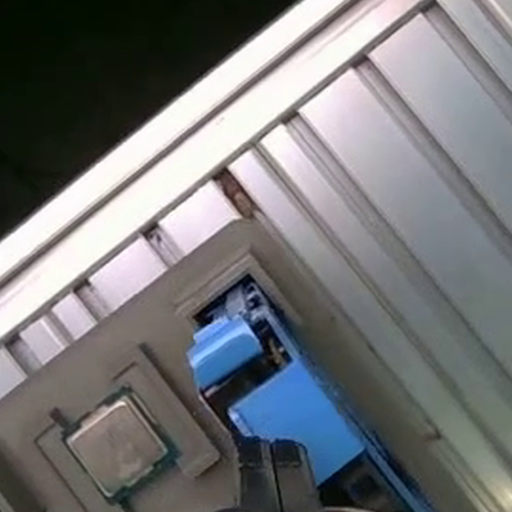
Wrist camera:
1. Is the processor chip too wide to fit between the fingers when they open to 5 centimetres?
no
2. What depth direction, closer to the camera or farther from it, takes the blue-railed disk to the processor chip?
farther
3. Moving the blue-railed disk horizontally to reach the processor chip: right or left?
left
